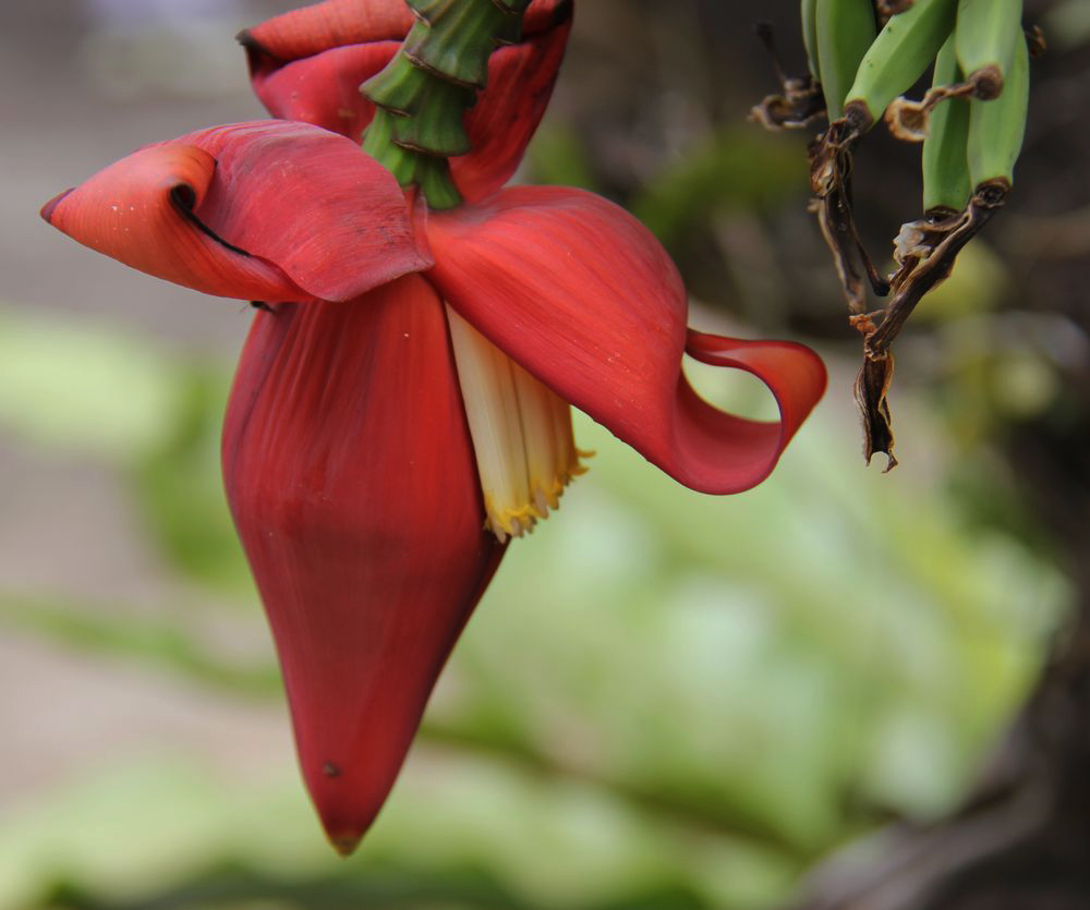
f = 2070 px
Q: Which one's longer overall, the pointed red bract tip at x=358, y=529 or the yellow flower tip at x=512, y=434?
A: The pointed red bract tip
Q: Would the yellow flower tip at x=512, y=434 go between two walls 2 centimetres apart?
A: No
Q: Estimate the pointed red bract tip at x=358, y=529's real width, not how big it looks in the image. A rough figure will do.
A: 7 centimetres
